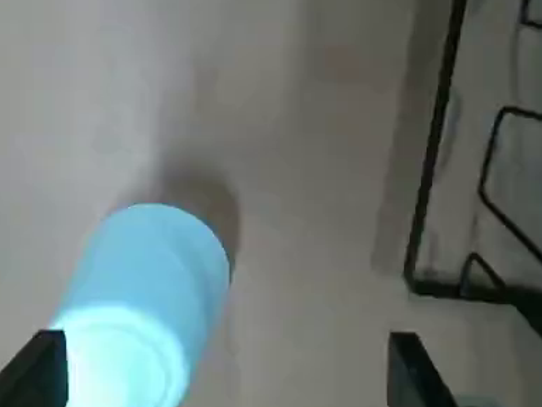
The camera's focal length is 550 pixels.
Estimate the distance from the camera to the point at <41, 117>.

257 millimetres.

Estimate how far from the lens the point at <269, 227> is.

276 millimetres.

The point at <307, 96>: more than 430 millimetres from the lens or not?

Nope.

The point at <401, 13> is how far from the camera?

242 millimetres.

Let me know the depth of the point at <392, 244>.

280 millimetres.

